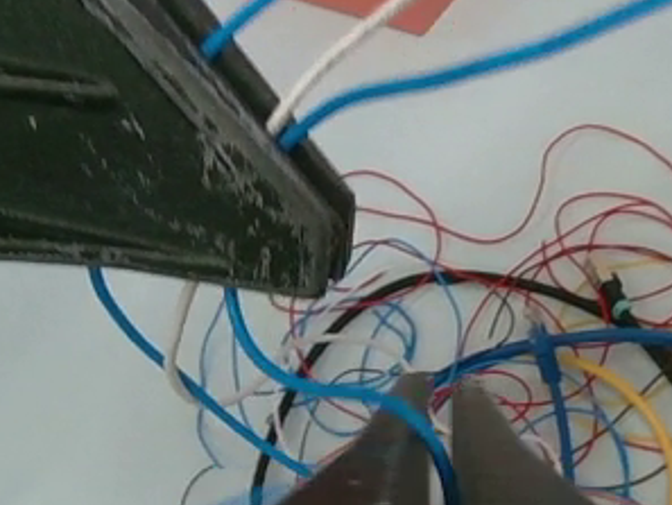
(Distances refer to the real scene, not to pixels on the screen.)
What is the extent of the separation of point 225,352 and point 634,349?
246mm

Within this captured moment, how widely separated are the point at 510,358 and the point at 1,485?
1.002ft

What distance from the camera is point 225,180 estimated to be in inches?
4.66

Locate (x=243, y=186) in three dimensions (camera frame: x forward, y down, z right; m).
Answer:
(0.118, -0.008, -0.012)

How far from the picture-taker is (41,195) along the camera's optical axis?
12.7cm

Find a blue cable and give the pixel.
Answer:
(349, 395)

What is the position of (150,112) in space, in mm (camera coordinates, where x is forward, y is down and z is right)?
(117, -18, -23)

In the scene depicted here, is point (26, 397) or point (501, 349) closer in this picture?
point (501, 349)

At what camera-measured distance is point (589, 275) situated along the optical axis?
1.650 ft

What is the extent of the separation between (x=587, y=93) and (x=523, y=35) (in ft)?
0.268

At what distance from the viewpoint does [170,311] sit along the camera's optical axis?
58.4 centimetres

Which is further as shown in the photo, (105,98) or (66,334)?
(66,334)

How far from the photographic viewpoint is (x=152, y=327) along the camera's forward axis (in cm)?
58.0

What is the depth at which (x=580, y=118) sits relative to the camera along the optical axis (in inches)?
23.59

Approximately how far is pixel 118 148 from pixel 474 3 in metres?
0.623

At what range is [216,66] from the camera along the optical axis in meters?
0.121

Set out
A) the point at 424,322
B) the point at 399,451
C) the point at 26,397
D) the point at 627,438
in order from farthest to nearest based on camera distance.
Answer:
the point at 26,397, the point at 424,322, the point at 627,438, the point at 399,451

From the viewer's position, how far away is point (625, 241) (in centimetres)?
52.9
